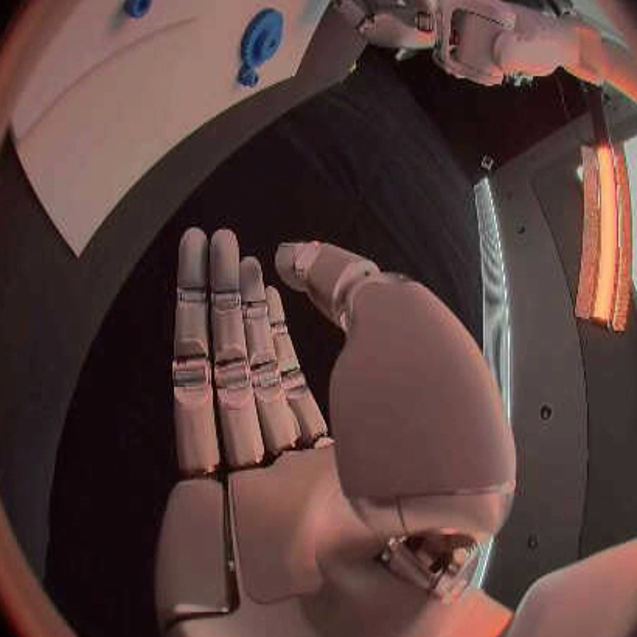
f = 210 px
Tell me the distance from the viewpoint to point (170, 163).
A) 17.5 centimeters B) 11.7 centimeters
A

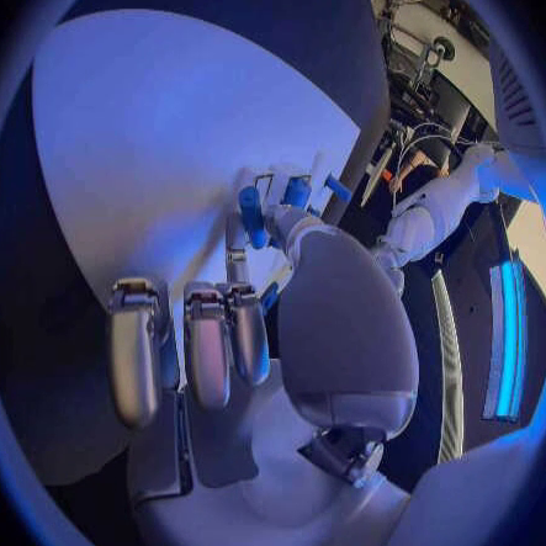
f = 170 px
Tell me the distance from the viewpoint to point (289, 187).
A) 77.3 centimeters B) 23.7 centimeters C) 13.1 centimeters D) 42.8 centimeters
C

